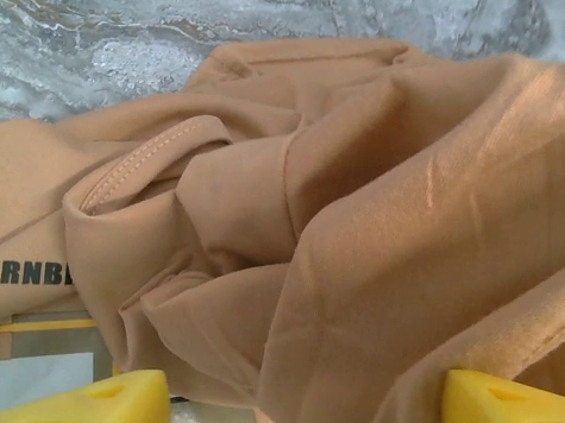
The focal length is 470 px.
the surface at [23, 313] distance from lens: 16.8 centimetres
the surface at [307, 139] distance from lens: 13.0 centimetres
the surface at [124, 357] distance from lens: 16.9 centimetres
